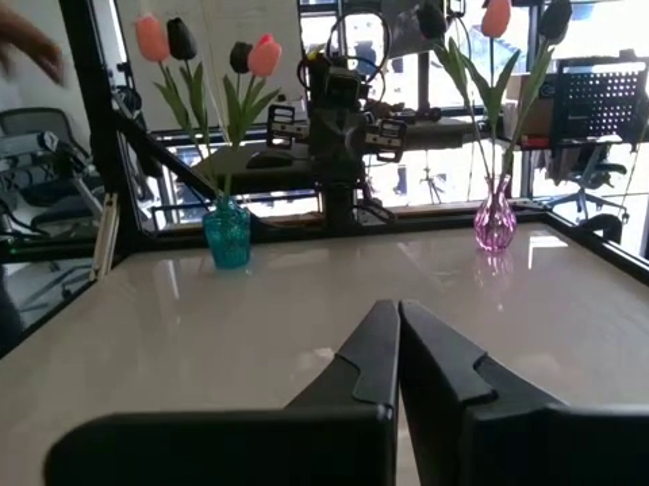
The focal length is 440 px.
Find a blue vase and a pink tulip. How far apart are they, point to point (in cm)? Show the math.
Blue vase: at (226, 220), depth ≈ 64.1 cm
Pink tulip: at (154, 47), depth ≈ 49.8 cm
Gap in the image plane ≈ 19.5 cm
Depth gap = 64.1 - 49.8 = 14.3 cm
Total distance = sqrt(gap in the image plane^2 + depth gap^2) = sqrt(19.5^2 + 14.3^2) = 24.2 cm
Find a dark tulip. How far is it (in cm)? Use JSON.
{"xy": [181, 41], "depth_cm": 51.2}
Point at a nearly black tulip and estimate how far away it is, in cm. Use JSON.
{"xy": [557, 19], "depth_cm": 52.7}
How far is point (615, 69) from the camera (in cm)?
212.1
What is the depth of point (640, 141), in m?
2.277
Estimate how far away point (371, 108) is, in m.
0.619
